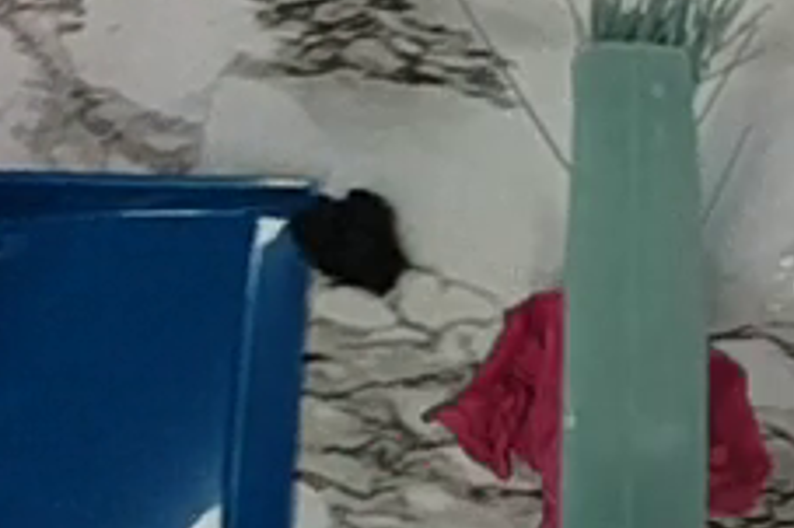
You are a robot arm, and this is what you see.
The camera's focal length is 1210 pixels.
(1) Which of the black scrap and the brush is at the greater distance from the camera?
Solution: the black scrap
(2) Can you estimate how wide the black scrap actually is? Roughly is fine.
Solution: roughly 22 mm
(3) Calculate the distance from the black scrap at column 355, row 243 to the brush at column 627, row 519. Roughly is fine.
Solution: roughly 209 mm
